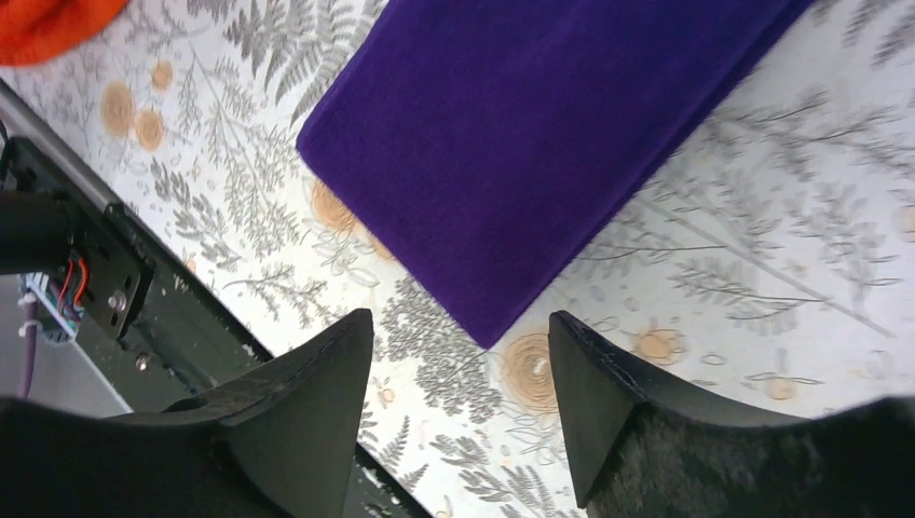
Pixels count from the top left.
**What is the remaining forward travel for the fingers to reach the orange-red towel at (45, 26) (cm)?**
29.1

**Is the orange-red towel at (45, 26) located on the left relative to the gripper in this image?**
Yep

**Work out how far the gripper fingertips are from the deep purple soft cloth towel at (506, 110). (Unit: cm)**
11.0

